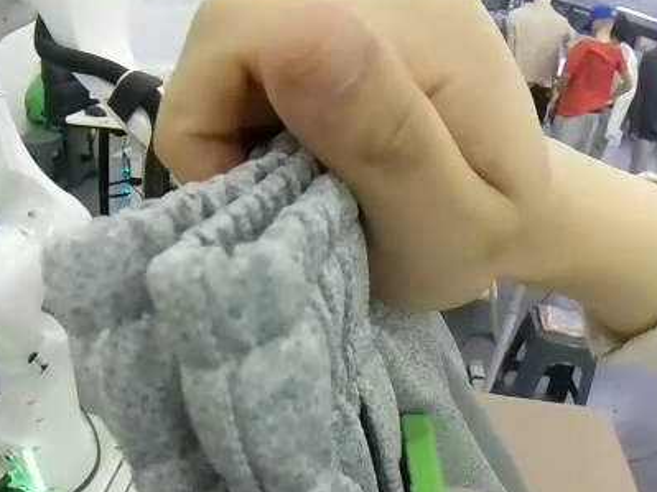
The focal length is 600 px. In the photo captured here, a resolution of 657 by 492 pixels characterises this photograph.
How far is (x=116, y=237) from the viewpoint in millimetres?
76

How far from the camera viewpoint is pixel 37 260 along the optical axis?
0.651 meters

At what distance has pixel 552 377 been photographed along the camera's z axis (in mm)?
2199

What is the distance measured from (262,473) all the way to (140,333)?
0.080ft

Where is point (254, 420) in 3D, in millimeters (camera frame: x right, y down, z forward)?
(-9, 22, 72)

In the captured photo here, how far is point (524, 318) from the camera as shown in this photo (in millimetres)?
2122

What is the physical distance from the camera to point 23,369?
65.8 centimetres

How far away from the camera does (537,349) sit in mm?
1965

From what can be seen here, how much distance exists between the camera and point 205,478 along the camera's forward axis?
0.079 meters

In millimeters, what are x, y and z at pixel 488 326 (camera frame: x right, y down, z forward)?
(771, 385, 2802)

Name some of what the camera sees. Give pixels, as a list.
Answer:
- fabric (241, 403)

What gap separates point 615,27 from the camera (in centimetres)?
344.7

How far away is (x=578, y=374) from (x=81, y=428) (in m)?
1.899

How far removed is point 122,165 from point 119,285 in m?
2.973

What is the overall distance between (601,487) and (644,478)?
1.522 meters
